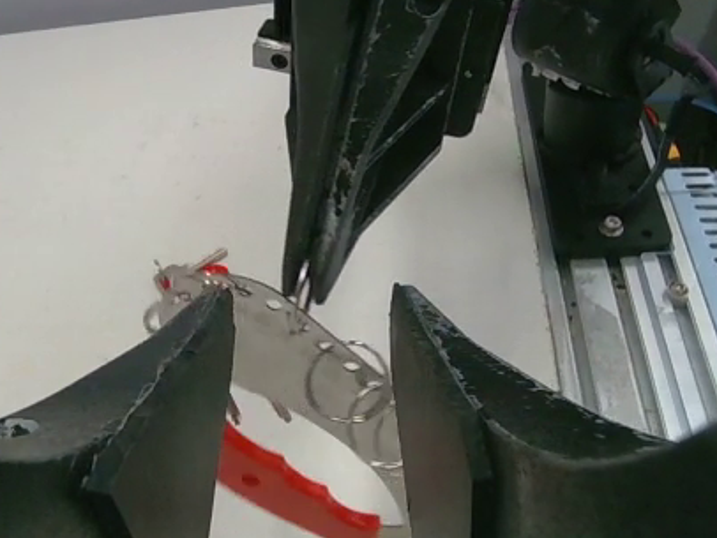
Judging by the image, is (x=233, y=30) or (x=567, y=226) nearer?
(x=567, y=226)

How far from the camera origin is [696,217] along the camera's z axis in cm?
45.3

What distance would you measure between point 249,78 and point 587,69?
0.314 meters

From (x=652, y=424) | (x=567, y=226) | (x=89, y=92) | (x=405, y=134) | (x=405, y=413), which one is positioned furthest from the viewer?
(x=89, y=92)

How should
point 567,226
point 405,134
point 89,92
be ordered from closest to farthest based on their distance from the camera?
1. point 405,134
2. point 567,226
3. point 89,92

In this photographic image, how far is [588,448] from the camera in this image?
0.068 metres

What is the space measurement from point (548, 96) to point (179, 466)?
418mm

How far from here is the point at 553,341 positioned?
0.411 metres

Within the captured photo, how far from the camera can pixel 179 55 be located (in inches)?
25.29

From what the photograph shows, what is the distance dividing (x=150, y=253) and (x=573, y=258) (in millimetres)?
287

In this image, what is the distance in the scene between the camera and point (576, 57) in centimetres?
39.4

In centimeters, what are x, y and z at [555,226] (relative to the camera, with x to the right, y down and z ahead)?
(12.7, -2.8, 45.5)

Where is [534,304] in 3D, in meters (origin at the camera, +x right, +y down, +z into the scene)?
(0.105, 0.020, 0.426)

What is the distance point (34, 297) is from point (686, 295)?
423mm

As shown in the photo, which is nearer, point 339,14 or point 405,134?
point 339,14

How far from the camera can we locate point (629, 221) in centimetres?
44.9

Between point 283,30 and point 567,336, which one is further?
point 567,336

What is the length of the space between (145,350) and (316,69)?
0.312 feet

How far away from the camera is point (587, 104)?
43.6 centimetres

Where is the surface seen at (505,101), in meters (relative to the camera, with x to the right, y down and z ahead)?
(0.115, -0.132, 0.542)

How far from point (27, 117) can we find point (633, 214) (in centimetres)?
51.9

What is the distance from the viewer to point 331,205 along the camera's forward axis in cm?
17.3

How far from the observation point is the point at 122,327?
0.450 metres
